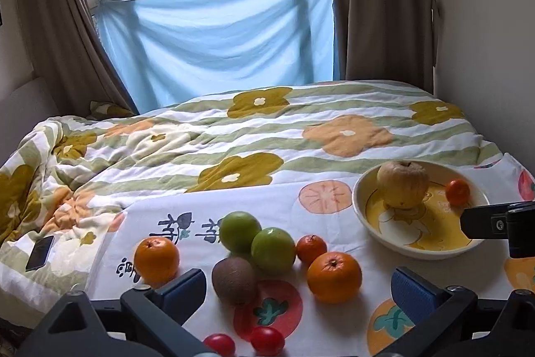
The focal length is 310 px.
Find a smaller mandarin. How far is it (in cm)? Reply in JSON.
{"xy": [311, 249], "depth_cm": 35.6}
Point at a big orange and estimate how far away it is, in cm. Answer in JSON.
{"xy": [334, 277], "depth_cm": 30.3}
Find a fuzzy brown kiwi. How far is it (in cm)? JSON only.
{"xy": [234, 280], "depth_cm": 31.9}
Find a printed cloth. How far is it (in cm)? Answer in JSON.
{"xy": [345, 312], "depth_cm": 31.2}
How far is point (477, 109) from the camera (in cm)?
113.2
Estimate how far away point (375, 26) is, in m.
1.32
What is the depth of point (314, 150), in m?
0.93
